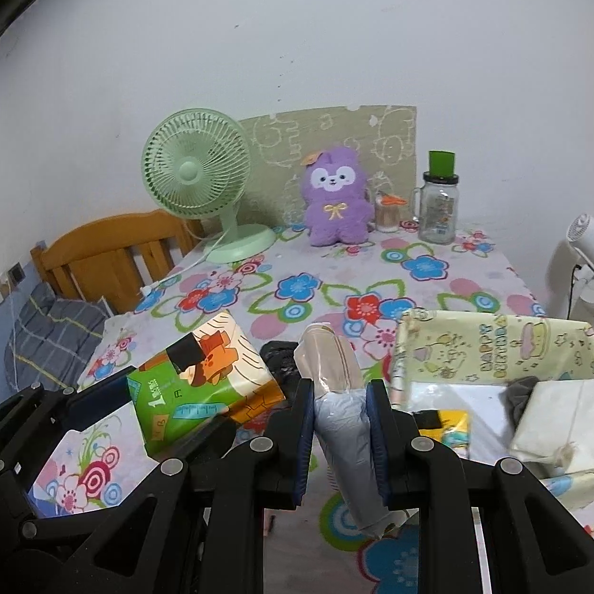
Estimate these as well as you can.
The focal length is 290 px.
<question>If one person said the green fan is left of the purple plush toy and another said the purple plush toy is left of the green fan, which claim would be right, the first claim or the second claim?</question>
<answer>the first claim</answer>
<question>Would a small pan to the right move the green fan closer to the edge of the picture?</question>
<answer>yes</answer>
